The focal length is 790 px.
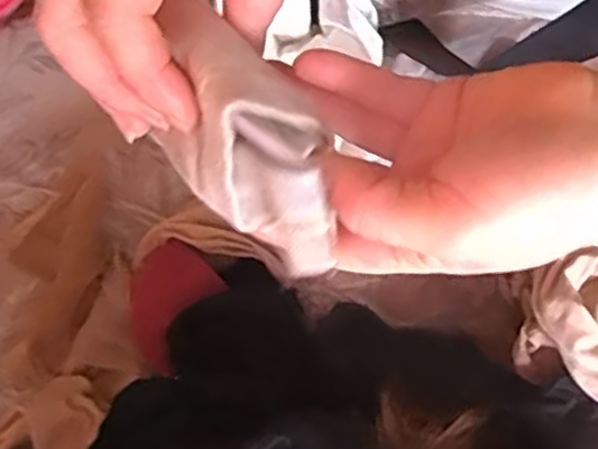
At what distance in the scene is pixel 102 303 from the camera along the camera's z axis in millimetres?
478

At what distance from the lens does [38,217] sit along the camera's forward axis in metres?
0.50

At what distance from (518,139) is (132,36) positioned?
12.1 cm

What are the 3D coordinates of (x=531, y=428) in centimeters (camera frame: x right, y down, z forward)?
(10.9, 9.4, 36.9)

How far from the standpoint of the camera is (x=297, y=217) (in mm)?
239

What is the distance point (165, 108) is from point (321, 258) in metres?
0.07

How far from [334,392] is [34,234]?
0.678 ft

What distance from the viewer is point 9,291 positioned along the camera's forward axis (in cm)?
50.1

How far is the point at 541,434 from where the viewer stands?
36.6 centimetres

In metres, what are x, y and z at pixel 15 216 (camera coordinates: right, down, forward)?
(-0.169, -0.008, 0.508)

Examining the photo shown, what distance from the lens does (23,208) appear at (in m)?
0.51

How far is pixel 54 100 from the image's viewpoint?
53.3cm

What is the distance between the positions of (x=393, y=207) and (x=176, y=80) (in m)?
0.08

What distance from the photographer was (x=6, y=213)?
51.0cm

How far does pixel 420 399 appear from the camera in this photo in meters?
0.39

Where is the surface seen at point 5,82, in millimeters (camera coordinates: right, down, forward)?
(-186, -94, 530)

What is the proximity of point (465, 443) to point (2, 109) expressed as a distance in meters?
0.36
